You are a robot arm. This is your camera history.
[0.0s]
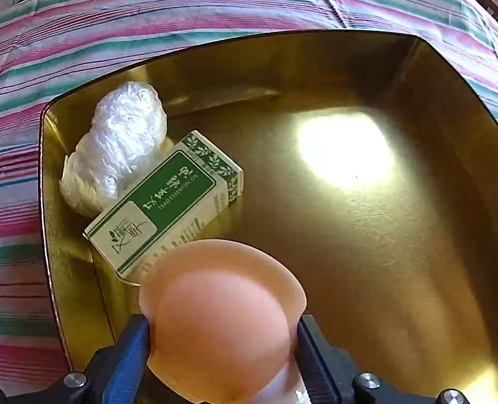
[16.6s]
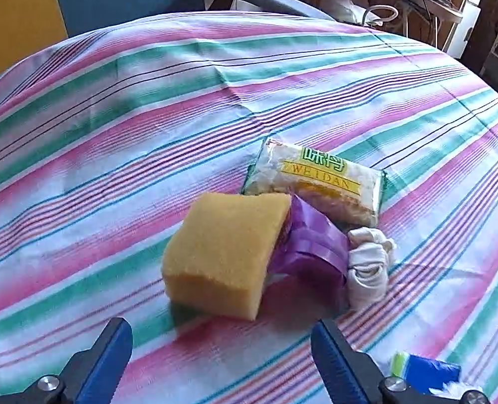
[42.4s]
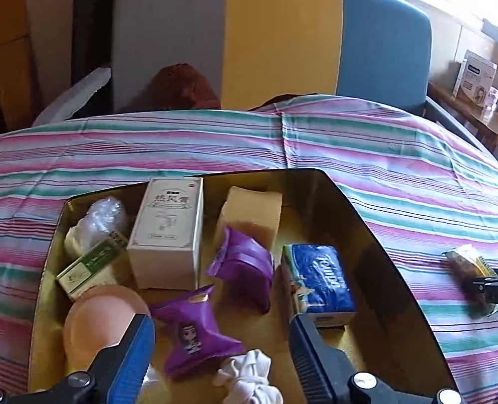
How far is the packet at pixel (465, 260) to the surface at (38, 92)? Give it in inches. 63.2 in
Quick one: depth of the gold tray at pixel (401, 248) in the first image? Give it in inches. 6.7 in
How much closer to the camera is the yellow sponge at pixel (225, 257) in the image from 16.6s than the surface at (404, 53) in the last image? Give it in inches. 29.8 in
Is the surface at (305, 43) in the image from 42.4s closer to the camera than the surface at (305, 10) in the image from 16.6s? no
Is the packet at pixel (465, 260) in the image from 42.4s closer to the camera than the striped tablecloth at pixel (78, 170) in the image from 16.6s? no
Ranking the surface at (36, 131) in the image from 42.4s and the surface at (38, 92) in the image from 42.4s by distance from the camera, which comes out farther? the surface at (38, 92) in the image from 42.4s
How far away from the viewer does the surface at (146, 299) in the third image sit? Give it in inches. 9.5 in
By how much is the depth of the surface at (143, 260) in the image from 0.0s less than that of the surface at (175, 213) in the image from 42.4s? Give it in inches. 5.0 in
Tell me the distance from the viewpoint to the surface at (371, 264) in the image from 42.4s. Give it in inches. 10.1 in
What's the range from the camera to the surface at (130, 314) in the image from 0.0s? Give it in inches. 5.4 in
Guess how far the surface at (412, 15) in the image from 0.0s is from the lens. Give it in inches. 12.8 in
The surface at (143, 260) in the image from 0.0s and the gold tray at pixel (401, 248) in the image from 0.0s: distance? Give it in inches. 5.8 in
